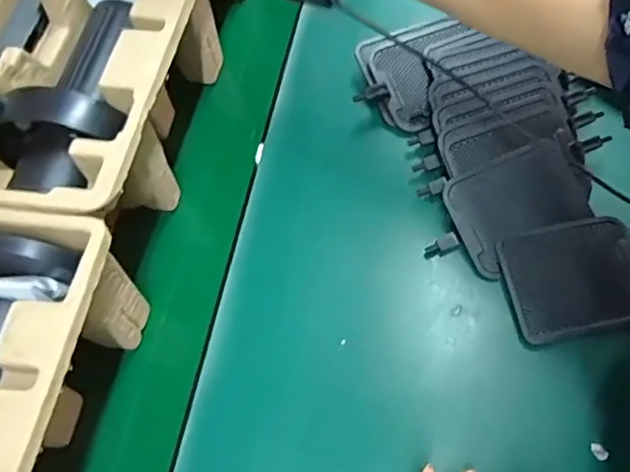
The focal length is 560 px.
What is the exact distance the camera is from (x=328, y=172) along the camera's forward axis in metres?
0.48

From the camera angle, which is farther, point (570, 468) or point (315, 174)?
point (315, 174)

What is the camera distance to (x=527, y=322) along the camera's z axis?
14.25 inches

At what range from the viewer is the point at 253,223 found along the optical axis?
0.48 m

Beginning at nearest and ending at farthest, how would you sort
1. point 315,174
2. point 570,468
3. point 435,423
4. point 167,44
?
point 570,468 < point 167,44 < point 435,423 < point 315,174

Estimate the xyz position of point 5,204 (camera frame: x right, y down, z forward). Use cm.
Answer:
(-16.5, -1.8, 34.0)

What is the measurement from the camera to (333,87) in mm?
475

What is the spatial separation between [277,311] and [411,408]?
5.18 inches

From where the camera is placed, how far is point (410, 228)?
1.571ft

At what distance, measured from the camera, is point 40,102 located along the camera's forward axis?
0.38 metres

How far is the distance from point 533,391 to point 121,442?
0.30 metres

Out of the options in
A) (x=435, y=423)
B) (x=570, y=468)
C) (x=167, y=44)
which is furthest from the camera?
(x=435, y=423)

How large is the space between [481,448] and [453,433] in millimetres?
23

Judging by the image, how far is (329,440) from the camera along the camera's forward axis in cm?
42.6

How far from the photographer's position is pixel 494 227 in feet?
1.28

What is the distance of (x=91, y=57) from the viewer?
1.446ft

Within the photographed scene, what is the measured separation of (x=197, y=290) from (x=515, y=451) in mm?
272

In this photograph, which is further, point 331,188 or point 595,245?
point 331,188

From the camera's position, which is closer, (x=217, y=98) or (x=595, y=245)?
(x=595, y=245)

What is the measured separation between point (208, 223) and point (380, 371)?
0.18 metres

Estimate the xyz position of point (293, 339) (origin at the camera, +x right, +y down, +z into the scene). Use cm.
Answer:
(-1.4, 8.2, 46.3)

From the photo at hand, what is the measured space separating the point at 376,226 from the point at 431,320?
9.2 cm

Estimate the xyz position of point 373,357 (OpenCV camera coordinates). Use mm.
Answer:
(50, 99, 461)
